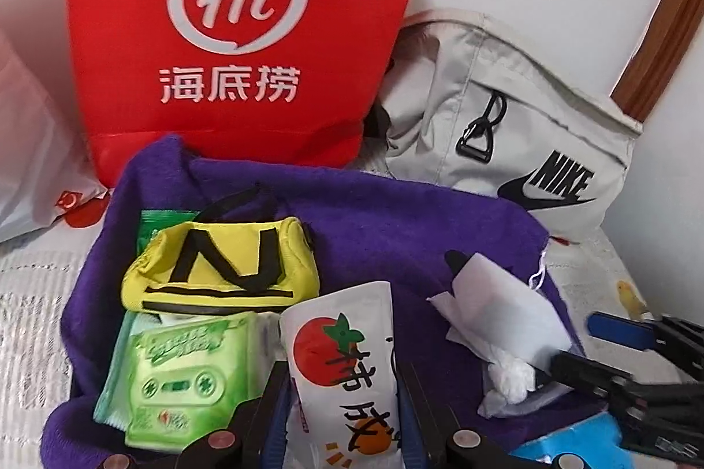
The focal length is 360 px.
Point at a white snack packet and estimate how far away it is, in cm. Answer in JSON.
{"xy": [343, 424], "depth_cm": 10.5}
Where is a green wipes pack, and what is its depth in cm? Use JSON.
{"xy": [196, 369], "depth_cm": 12.5}
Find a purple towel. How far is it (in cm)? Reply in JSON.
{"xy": [375, 229], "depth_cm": 28.1}
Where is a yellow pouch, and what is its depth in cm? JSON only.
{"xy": [196, 268], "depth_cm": 18.6}
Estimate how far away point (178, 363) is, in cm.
13.0
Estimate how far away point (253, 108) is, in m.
0.226
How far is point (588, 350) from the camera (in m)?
0.275
